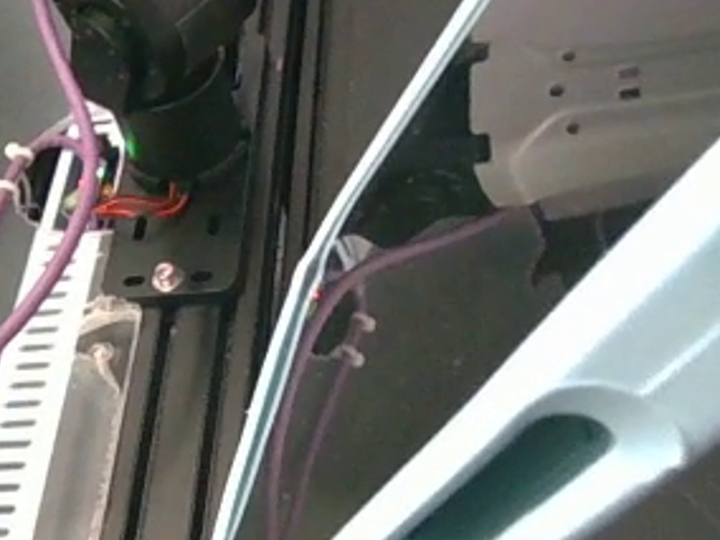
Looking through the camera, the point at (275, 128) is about 0.561 meters away.
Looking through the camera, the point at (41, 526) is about 0.425 meters away.
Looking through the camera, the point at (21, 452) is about 0.451 meters away.
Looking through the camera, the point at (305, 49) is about 0.615 meters away.
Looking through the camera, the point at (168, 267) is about 0.492 meters away.
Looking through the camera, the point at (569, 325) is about 0.058 meters away.
